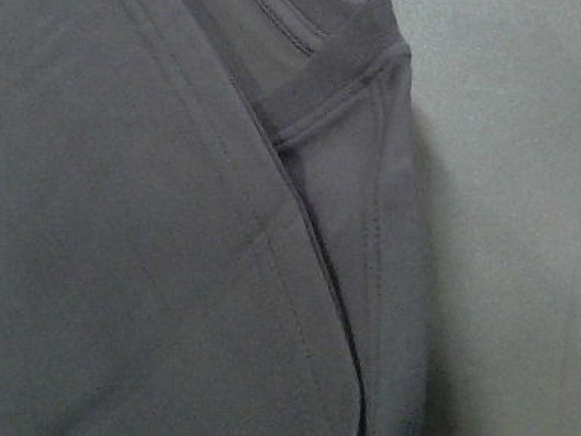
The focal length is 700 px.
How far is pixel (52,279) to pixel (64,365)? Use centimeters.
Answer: 3.1 centimeters
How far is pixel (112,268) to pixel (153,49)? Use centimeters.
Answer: 8.3 centimeters
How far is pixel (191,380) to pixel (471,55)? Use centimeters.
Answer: 14.3 centimeters
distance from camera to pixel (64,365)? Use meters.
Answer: 0.250 meters
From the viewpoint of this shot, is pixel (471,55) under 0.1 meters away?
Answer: no
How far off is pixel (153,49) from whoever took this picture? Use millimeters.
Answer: 260 millimeters
